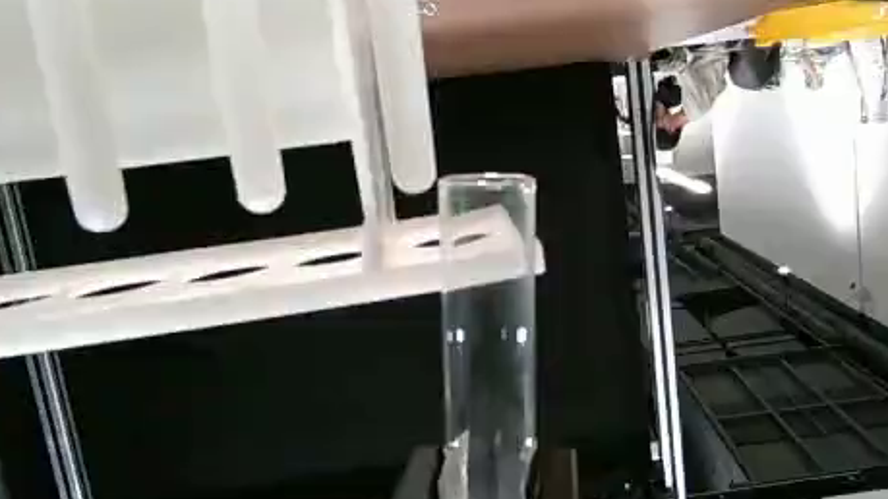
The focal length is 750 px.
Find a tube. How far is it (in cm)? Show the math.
Location: (486, 320)
Edges: (445, 435), (534, 435)
Size in pixels = 534 - 445 = 89 px
True size: about 1.7 cm
Depth = focal length * true size / size in pixels = 750 * 1.7 / 89 = 14.3 cm
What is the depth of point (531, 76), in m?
1.385
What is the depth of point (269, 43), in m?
0.177
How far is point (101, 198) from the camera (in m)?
0.156
